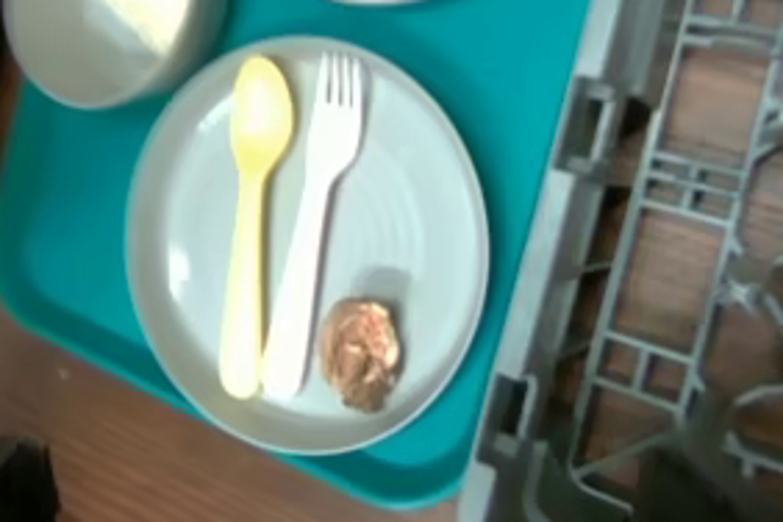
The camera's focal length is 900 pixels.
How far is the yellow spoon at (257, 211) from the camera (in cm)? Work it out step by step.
Actual span: about 16.1 cm
Endpoints: (248, 398), (265, 60)
Span in the image = sqrt((265 - 248)^2 + (398 - 60)^2) = 338 px
Distance = focal length * actual span / span in the image = 900 * 16.1 / 338 = 42.9 cm
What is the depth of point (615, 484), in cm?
34.7
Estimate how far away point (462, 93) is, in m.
0.39
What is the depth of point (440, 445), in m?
0.39
